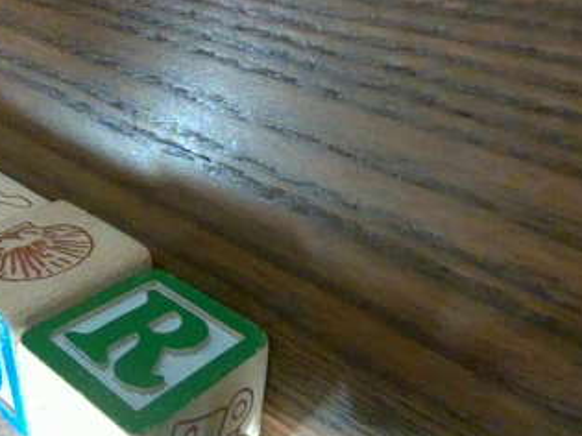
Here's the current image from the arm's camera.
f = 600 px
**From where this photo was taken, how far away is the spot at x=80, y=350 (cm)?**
About 9.0 centimetres from the camera.

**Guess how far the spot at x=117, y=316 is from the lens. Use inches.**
It's 3.8 inches away.

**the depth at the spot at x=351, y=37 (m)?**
Roughly 0.072 metres.

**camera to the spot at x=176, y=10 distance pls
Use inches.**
It's about 3.4 inches away.

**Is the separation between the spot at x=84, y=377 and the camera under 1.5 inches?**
No

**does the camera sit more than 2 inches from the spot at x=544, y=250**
Yes

